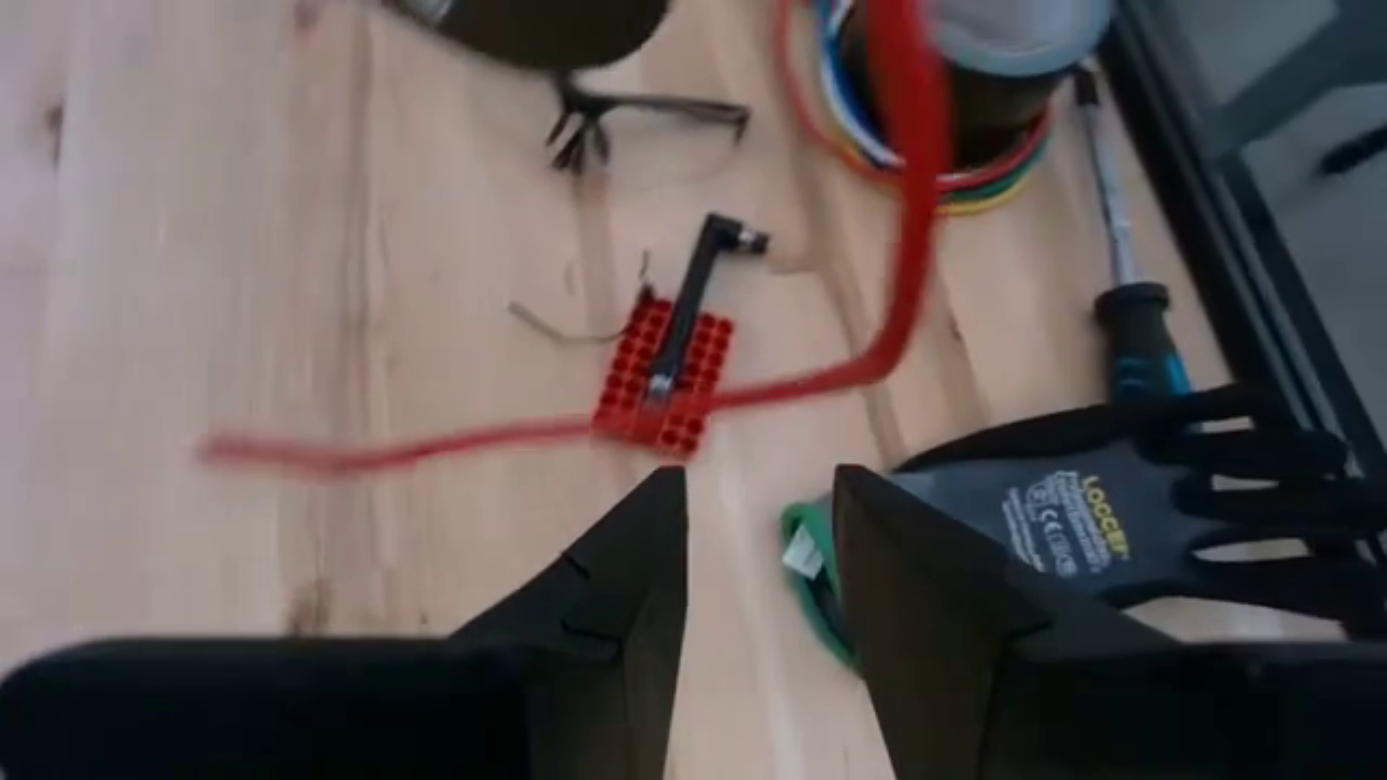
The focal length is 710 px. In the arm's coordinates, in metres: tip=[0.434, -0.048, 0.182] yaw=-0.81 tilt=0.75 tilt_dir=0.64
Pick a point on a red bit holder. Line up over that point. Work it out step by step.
Red bit holder: pixel (666, 432)
Spot straight below the gripper: (662, 602)
Offset right in the image ≈ -0.001 m
Offset up in the image ≈ 0.066 m
Image right, in the arm's axes = (cos(yaw), sin(yaw)) = (cos(-0.81), sin(-0.81)) = (0.689, -0.724)
Image up, in the arm's axes = (-sin(yaw), cos(yaw)) = (0.724, 0.689)
Move = offset right · image right + offset up · image up = -0.001 · (0.689, -0.724) + 0.066 · (0.724, 0.689) = (0.047, 0.046) m
New position = tip + move = (0.434, -0.048) + (0.047, 0.046) = (0.481, -0.002) m
Distance to move = √(0.047² + 0.046²) = 0.066 m
Already lined up (within 0.02 m)? 0.066 ≥ 0.02, so no
